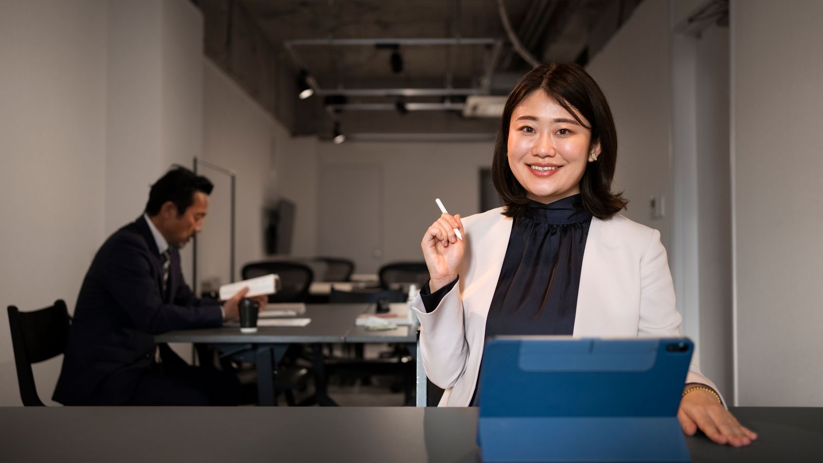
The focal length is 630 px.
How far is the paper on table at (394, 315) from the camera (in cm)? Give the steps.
Opposite edges: (355, 319), (416, 319)
Physical span: about 32.6 cm
Span in pixels = 416 - 355 = 61 px
Depth = focal length * physical span / span in pixels = 630 * 32.6 / 61 = 336.7 cm
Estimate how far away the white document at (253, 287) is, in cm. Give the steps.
Opposite edges: (218, 293), (279, 283)
Physical span: about 30.6 cm
Span in pixels = sqrt((279 - 218)^2 + (293 - 283)^2) = 62 px
Depth = focal length * physical span / span in pixels = 630 * 30.6 / 62 = 310.9 cm
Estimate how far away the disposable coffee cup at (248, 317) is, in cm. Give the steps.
Opposite edges: (248, 298), (248, 332)
Physical span: about 15.7 cm
Span in pixels = 332 - 298 = 34 px
Depth = focal length * physical span / span in pixels = 630 * 15.7 / 34 = 290.9 cm
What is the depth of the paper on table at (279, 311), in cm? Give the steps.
Opposite edges: (259, 311), (306, 310)
Physical span: about 28.3 cm
Span in pixels = sqrt((306 - 259)^2 + (311 - 310)^2) = 47 px
Depth = focal length * physical span / span in pixels = 630 * 28.3 / 47 = 379.3 cm
